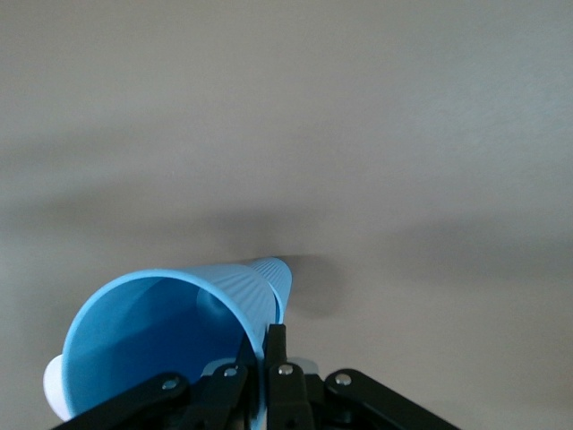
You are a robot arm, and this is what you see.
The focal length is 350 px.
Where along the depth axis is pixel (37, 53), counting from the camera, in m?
Around 0.471m

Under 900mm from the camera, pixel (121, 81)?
Yep

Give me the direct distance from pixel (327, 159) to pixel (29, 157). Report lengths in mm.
Around 431mm

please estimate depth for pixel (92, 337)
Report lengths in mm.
Around 154mm

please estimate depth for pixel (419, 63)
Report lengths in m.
Around 0.378m

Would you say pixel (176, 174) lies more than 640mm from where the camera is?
Nope

